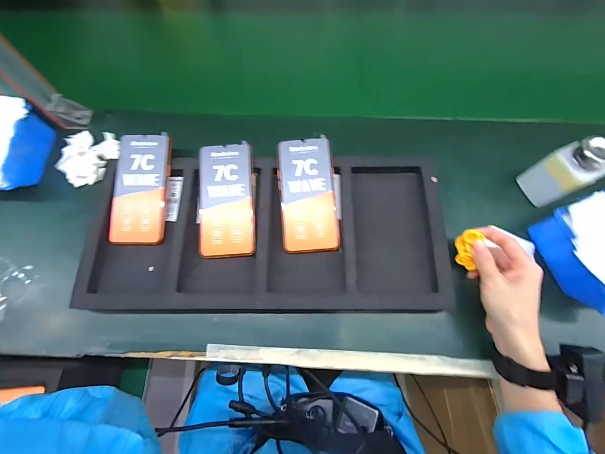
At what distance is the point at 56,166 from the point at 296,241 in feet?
1.281

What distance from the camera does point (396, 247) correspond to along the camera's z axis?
15.93 inches

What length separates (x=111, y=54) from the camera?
4.111 feet

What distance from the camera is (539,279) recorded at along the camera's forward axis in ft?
1.089

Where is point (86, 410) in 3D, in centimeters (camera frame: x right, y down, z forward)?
(-11.6, 9.8, 15.7)

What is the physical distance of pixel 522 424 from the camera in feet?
1.018

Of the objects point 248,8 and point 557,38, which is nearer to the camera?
point 557,38

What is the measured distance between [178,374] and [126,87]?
1.338 metres

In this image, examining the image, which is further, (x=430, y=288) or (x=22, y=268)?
(x=22, y=268)

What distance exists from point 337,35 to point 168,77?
0.927 metres

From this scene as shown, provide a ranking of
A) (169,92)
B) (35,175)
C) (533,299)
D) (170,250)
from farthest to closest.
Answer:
(169,92) → (35,175) → (170,250) → (533,299)

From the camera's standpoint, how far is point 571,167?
36.3 cm

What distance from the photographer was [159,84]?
1615 mm

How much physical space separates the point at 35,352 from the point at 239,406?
10.60 inches

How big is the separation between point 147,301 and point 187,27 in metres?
1.544

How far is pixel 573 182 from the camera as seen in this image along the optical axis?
36.7 cm

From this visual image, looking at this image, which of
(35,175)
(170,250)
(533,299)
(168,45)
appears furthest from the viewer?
(168,45)

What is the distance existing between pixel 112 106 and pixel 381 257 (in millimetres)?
1591

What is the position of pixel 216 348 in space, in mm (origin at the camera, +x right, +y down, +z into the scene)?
(-112, 158, 382)

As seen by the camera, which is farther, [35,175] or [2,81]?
[35,175]

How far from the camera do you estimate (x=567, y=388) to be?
0.967ft

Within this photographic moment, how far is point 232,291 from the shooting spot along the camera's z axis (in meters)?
0.382

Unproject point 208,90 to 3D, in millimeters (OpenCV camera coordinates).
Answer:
(-579, -845, 1814)
